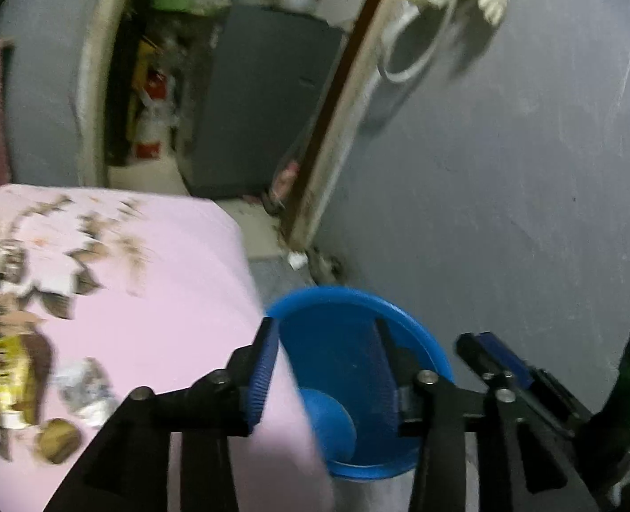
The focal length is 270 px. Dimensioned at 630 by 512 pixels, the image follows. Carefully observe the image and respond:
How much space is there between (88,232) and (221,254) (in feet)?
0.421

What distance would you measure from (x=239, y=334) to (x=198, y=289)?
0.047 m

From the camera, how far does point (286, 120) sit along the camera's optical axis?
102.8cm

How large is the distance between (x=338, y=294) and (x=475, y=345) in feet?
0.813

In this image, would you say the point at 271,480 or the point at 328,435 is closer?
the point at 271,480

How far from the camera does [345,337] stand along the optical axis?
0.435 metres

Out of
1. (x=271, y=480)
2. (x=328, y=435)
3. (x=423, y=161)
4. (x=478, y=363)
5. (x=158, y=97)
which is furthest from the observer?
(x=158, y=97)

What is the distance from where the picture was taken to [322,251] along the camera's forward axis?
3.553 ft

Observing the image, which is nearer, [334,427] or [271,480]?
[271,480]

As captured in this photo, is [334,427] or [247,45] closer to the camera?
[334,427]

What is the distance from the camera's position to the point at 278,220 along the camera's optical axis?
119.7cm

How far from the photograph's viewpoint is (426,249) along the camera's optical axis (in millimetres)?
721

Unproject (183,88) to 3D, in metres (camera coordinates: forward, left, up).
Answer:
(1.081, 0.677, 0.855)

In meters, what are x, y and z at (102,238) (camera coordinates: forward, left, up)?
(0.179, 0.180, 0.015)

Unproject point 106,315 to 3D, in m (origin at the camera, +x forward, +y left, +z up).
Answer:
(0.147, 0.147, -0.041)

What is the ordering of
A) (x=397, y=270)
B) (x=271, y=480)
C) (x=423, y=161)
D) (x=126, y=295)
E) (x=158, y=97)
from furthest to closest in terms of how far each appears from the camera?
(x=158, y=97)
(x=397, y=270)
(x=423, y=161)
(x=126, y=295)
(x=271, y=480)

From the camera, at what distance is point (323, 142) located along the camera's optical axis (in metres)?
0.819

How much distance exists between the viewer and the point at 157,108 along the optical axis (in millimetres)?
1096

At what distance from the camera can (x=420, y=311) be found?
0.755 m

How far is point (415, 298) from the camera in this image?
769mm

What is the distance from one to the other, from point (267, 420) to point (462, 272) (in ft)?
2.095

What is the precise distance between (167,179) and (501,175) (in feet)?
4.418

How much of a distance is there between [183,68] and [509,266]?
64.21 inches
